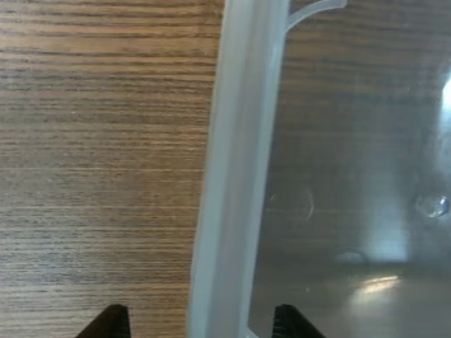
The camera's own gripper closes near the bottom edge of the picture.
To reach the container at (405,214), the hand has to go right.
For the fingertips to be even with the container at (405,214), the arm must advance 7 centimeters.
